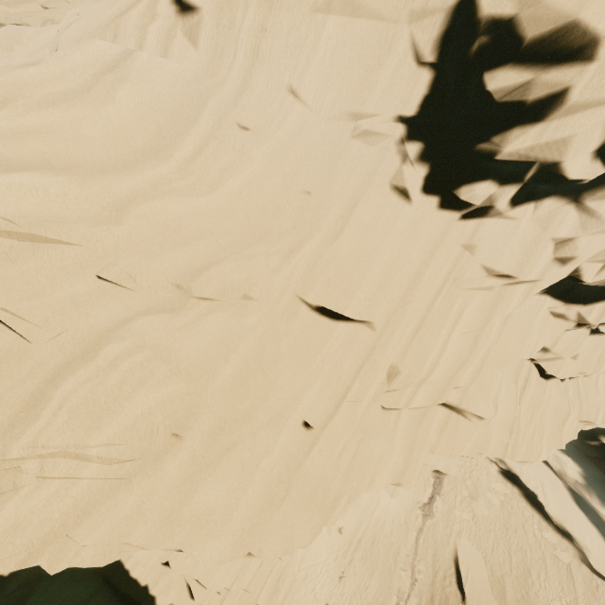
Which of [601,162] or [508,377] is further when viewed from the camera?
[508,377]

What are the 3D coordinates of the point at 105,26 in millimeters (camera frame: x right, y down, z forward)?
(-4032, -5636, 6188)

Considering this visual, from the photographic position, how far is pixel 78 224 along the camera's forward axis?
501 cm

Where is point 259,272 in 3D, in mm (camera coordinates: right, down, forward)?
(-969, -671, 6812)

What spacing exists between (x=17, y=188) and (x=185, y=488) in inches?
225

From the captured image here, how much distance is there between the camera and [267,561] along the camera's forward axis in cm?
585

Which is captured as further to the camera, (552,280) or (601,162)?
(552,280)

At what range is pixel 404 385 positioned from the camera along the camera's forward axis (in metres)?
8.17

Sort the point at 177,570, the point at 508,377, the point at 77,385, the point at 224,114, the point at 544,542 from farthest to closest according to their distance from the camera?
the point at 544,542 > the point at 177,570 > the point at 508,377 > the point at 224,114 > the point at 77,385

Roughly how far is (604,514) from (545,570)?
6882 millimetres

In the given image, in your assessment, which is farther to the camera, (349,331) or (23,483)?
(349,331)

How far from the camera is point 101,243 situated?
528 cm

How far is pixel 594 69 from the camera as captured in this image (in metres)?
5.84

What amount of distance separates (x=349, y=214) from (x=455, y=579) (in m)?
25.1

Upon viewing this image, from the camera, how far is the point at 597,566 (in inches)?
807

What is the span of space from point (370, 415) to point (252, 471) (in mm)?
3416

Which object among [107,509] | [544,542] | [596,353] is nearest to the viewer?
[107,509]

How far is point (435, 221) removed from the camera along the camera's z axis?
819 centimetres

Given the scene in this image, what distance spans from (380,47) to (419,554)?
1089 inches

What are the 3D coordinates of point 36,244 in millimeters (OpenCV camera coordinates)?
(-4165, -910, 4734)

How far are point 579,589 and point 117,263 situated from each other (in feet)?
106

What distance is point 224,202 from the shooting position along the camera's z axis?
6.84 metres

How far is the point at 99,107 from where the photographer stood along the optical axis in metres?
5.64
